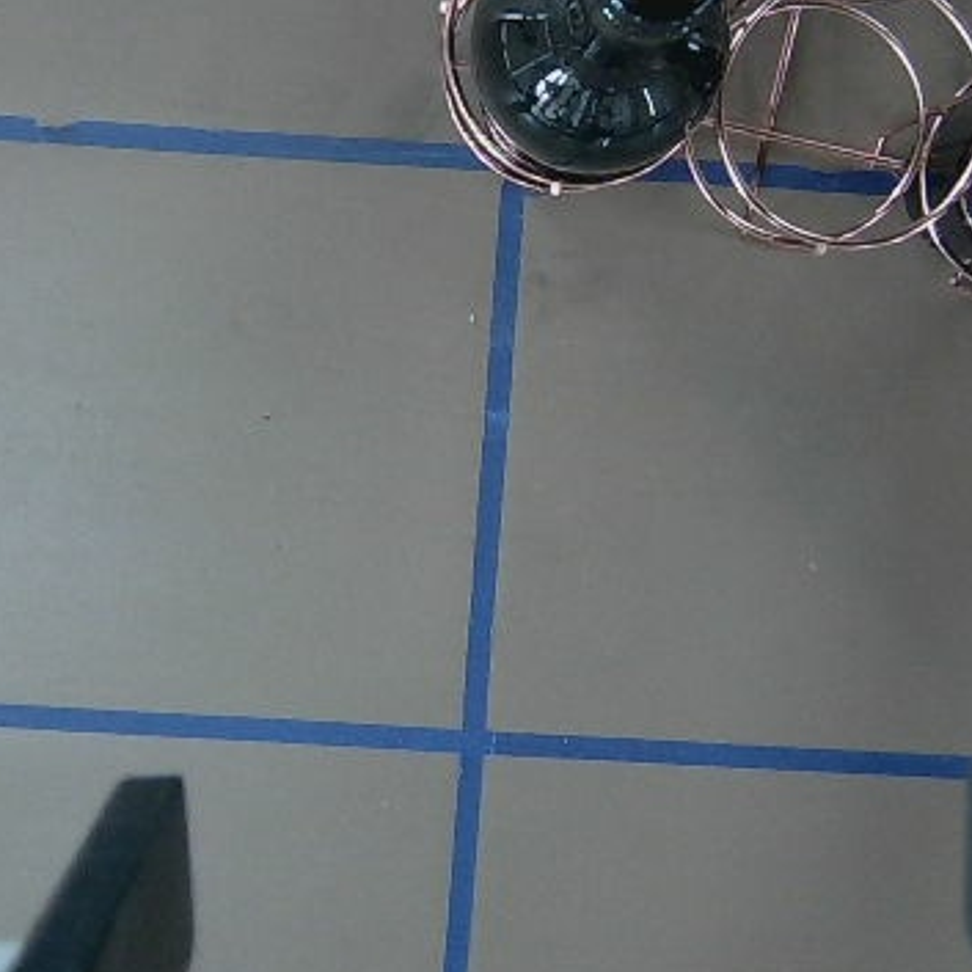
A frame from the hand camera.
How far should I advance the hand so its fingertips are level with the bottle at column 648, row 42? 112mm
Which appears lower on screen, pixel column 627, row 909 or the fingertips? pixel column 627, row 909
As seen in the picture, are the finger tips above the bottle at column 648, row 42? no
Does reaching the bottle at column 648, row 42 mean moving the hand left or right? right
